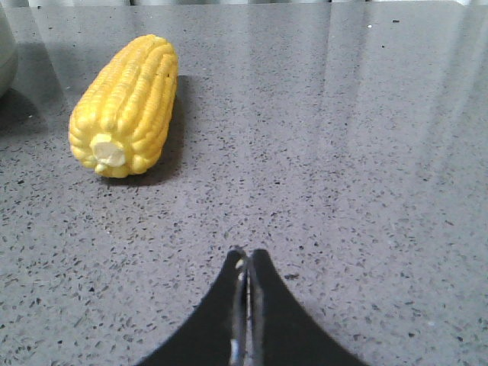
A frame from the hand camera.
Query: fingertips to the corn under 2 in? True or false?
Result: false
